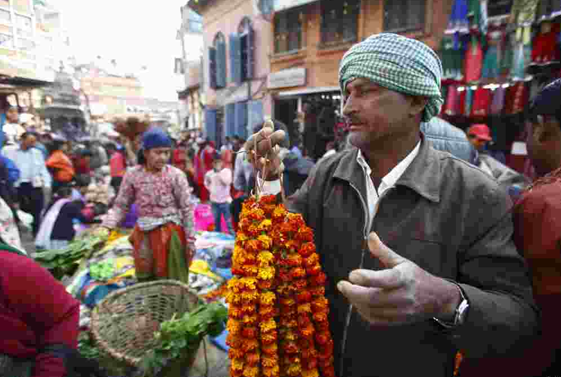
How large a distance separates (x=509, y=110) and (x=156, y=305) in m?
7.17

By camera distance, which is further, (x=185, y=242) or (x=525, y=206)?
(x=185, y=242)

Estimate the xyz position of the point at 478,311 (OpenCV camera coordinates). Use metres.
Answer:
(0.61, 0.38, 0.97)

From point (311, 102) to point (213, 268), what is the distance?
7.36m

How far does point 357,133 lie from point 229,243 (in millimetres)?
4693

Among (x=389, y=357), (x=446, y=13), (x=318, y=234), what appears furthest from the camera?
(x=446, y=13)

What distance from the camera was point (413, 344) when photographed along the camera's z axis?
4.09 feet

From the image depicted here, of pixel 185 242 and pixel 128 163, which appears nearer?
pixel 185 242

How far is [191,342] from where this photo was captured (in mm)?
2344

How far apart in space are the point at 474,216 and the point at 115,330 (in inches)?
120

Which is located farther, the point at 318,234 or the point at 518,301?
the point at 318,234

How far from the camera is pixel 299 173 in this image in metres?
3.56

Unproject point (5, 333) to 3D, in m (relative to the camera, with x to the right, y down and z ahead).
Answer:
(-1.12, 0.59, 1.28)

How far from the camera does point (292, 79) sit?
11.5 m

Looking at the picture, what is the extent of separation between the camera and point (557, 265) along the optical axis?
1167mm

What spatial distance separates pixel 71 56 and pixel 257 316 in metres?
3.45

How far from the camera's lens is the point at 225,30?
48.9 ft

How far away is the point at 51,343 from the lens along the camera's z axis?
1379 mm

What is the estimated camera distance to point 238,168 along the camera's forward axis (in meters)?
5.15

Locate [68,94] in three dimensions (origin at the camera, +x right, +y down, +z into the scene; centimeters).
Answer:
(-1181, -521, 1747)

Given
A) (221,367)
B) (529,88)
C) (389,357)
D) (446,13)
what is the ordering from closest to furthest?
1. (389,357)
2. (221,367)
3. (529,88)
4. (446,13)

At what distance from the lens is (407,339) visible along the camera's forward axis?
1250mm

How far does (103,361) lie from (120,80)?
4838 centimetres
